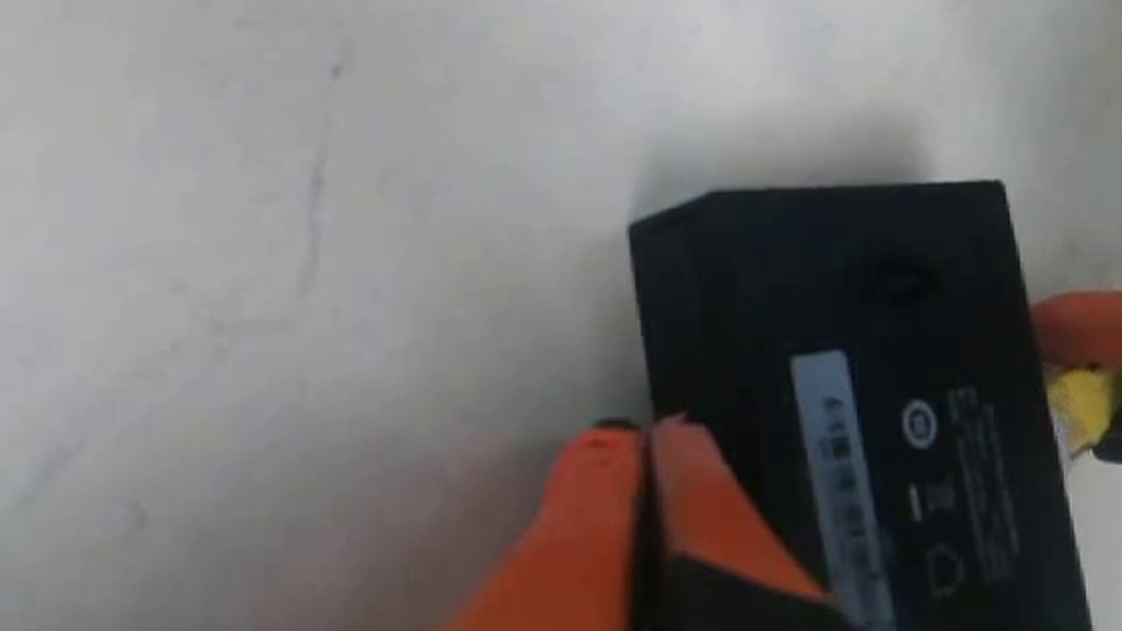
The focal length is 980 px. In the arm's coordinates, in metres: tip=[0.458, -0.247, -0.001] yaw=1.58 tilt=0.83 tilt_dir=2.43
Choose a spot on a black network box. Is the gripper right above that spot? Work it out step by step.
Black network box: pixel (844, 331)
Where the gripper would land: (596, 488)
Offset right in the picture ≈ 0.018 m
Offset up in the picture ≈ 0.019 m
Picture right, in the arm's axes = (cos(yaw), sin(yaw)) = (cos(1.58), sin(1.58)) = (-0.009, 1.000)
Picture up, in the arm's axes = (-sin(yaw), cos(yaw)) = (-1.000, -0.009)
Move = offset right × picture right + offset up × picture up = 0.018 × (-0.009, 1.000) + 0.019 × (-1.000, -0.009) = (-0.019, 0.018) m
Goal = tip + move = (0.458, -0.247) + (-0.019, 0.018) = (0.439, -0.229) m
Distance to move = √((-0.019)² + 0.018²) = 0.026 m
Lined up (within 0.02 m)? 0.026 ≥ 0.02, so no
